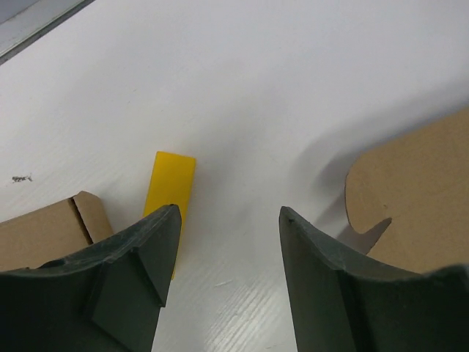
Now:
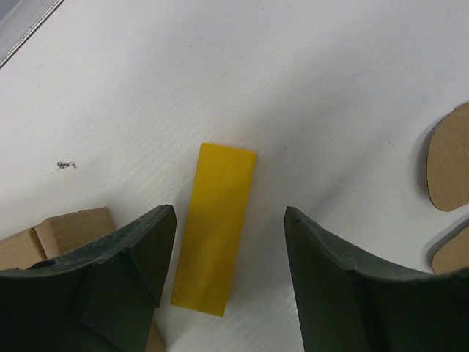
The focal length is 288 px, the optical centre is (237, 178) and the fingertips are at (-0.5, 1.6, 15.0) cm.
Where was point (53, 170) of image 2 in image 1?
[7, 183]
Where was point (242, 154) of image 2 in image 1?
[186, 159]
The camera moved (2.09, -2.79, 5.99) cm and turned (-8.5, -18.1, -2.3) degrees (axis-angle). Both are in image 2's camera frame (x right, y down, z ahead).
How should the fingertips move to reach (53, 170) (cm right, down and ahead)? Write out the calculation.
Same point in image 1: (7, 183)
Lens distortion: small
With the camera's turn undone = (7, 183) rotated by (8.5, 18.1, 2.3) degrees = (129, 136)
Parallax in x = 129 - 53 = 76 px
Pixels from centre = 129 - 237 = -108 px
Depth = (focal length · move right - pixels from centre · move ahead) / parallax = (288 · 2.09 - (-108) · 5.99) / 76 = (601.92 - (-646.92)) / 76 = 1248.84 / 76 = 16.4 cm
Right of the camera ≈ -10.7 cm
Down from the camera ≈ -0.5 cm
From the fingertips = (right, down, depth) - fingertips = (-10.7, -0.5, 16.4) - (-0.5, 1.6, 15.0) = (-10.2, -2.1, 1.4) cm
Is that point where the fingertips would close? no
